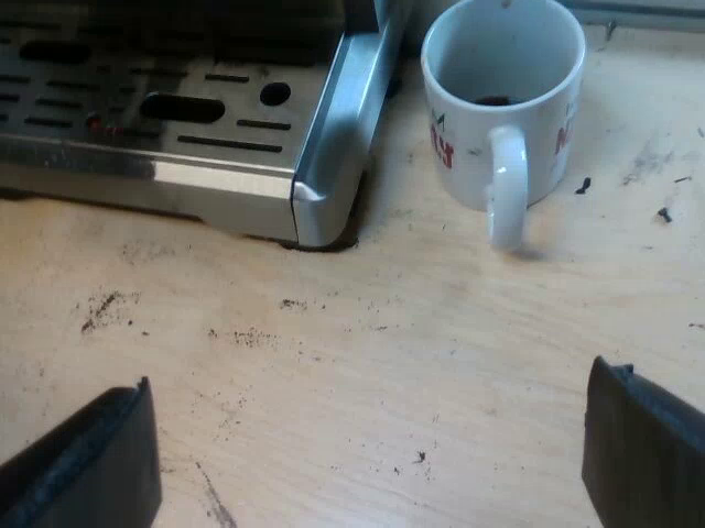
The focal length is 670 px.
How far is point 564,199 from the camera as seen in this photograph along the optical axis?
16.30 inches

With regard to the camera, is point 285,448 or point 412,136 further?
point 412,136

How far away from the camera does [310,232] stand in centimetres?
39.6

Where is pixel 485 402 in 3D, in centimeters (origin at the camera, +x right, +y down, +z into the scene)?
(6.6, 6.8, 36.3)

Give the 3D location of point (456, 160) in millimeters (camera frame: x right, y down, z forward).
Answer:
(53, -66, 380)

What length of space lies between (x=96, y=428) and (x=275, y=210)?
11.98 inches

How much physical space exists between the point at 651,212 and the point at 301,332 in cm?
21.9

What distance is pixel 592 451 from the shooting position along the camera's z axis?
0.113 m

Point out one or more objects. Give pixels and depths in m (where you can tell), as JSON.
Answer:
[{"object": "mug handle", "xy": [507, 193], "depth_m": 0.332}, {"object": "counter", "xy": [364, 363], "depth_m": 0.385}, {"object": "white mug", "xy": [501, 99]}]

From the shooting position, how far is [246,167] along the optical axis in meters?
0.388

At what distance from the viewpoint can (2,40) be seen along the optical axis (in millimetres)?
483

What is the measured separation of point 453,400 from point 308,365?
0.085m

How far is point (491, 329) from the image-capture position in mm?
382

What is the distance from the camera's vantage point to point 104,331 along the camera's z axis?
422 millimetres

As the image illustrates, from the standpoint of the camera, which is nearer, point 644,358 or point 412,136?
point 644,358

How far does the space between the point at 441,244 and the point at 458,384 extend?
0.090m

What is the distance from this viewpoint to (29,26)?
481mm
